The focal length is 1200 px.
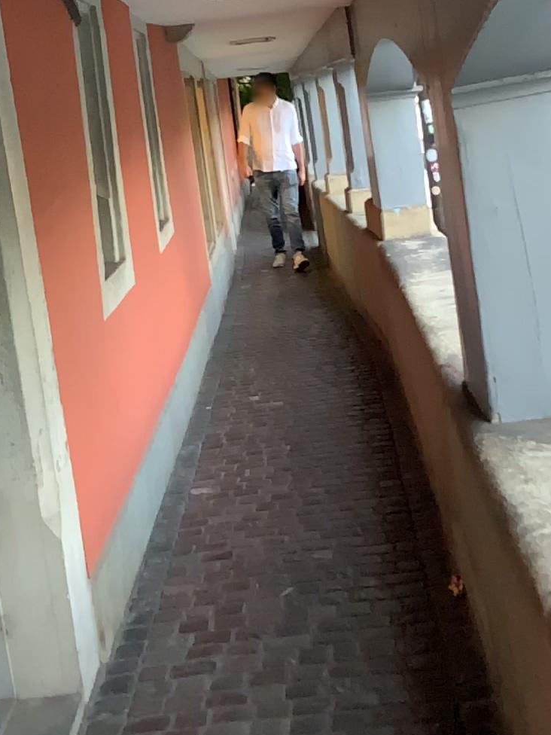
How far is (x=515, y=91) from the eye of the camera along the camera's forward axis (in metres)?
2.87

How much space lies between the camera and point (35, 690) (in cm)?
322

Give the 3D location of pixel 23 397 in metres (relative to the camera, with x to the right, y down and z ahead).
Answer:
(-0.64, 0.07, 3.11)

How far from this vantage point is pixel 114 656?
139 inches

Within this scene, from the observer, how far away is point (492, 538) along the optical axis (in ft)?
7.89

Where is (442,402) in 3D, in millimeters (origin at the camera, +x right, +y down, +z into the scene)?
(509, 107, 3659)

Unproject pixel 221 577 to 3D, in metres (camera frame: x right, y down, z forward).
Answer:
(-0.18, 0.69, 4.04)

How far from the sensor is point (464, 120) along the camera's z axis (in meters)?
2.98

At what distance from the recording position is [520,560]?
2.25m

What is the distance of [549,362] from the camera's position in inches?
117

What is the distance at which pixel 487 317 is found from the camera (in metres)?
2.99

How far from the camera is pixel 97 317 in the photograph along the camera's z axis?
4141 mm
